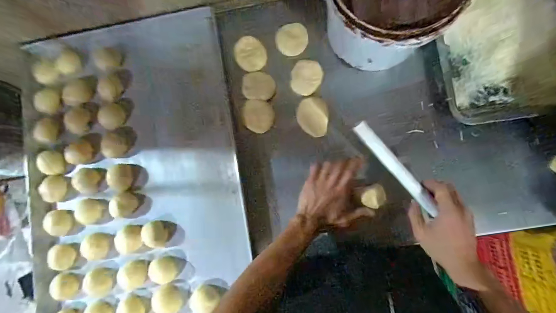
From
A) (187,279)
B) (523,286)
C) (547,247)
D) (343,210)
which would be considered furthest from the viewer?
(523,286)

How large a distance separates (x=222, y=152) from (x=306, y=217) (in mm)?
223

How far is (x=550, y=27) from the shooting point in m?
0.54

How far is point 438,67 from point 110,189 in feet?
2.38

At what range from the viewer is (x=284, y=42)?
0.59 meters

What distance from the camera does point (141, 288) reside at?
566 mm

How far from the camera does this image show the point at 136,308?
562 millimetres

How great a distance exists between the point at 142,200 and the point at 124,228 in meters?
0.07

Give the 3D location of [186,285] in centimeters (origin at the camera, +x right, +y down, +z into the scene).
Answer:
(-18.6, 26.3, 56.4)

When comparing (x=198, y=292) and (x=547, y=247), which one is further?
(x=547, y=247)

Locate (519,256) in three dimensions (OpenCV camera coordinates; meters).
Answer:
(0.678, 0.281, 0.780)

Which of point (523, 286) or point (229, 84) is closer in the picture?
point (229, 84)

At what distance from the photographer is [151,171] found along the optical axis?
23.83 inches

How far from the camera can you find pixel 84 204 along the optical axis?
1.899 feet

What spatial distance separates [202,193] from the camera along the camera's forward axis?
59.5 cm

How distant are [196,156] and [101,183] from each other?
214 millimetres

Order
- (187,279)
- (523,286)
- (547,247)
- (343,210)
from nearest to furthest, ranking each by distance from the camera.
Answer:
(343,210) → (187,279) → (547,247) → (523,286)

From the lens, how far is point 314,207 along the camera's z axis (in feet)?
1.68

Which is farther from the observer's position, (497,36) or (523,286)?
(523,286)

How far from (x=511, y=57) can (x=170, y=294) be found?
2.690 ft

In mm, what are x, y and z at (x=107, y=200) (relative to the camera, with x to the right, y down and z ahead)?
(-362, 93, 587)

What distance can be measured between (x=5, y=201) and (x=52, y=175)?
463 millimetres

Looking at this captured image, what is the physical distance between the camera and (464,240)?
15.84 inches
